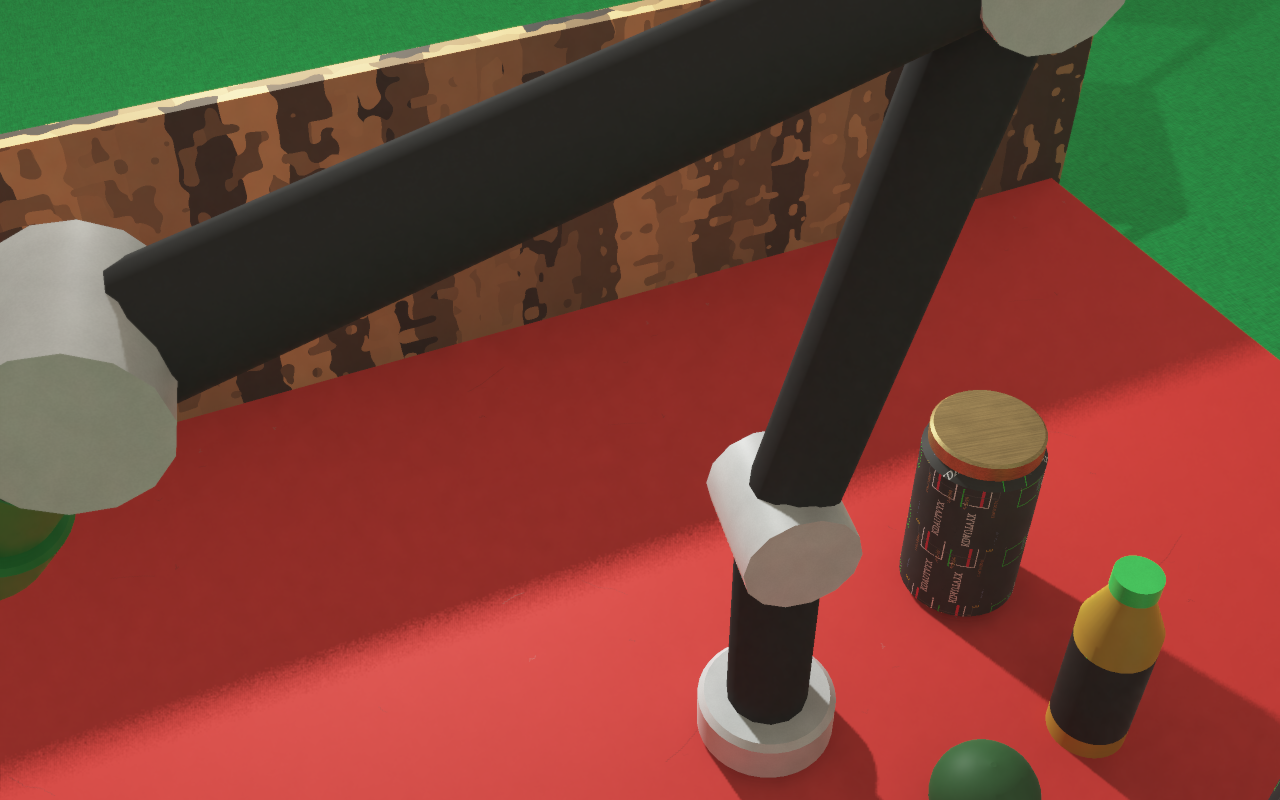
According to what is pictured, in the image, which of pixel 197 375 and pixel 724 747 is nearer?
pixel 197 375

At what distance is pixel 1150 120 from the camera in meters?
3.150

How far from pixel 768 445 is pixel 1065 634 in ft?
1.157

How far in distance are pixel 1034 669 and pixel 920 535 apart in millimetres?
120

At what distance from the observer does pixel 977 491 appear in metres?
0.874

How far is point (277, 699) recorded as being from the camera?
3.002 feet

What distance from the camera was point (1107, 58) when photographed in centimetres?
337.7

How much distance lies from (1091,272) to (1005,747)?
0.598m

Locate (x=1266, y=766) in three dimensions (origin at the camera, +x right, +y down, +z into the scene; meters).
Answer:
(0.404, 0.236, 0.870)

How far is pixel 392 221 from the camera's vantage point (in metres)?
0.462

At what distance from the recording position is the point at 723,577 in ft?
3.256

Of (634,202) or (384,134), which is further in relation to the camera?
(634,202)

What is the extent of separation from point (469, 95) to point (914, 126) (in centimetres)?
53.3

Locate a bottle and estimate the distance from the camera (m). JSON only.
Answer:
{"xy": [1108, 660], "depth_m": 0.812}

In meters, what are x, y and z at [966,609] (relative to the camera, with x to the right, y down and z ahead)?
(0.230, 0.148, 0.951)

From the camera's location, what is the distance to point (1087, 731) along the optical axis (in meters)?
0.859

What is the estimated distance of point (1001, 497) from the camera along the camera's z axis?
0.875m

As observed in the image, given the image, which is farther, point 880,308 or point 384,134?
point 384,134
